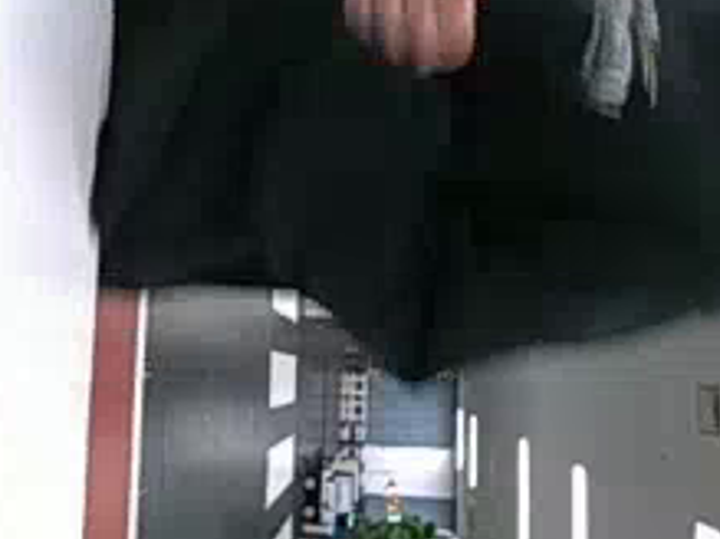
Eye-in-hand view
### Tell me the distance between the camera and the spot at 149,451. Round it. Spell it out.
Ten feet.

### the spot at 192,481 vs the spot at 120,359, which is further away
The spot at 192,481.

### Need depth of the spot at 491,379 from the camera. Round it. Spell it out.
Thirty-six feet.

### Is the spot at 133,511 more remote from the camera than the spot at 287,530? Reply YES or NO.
NO.

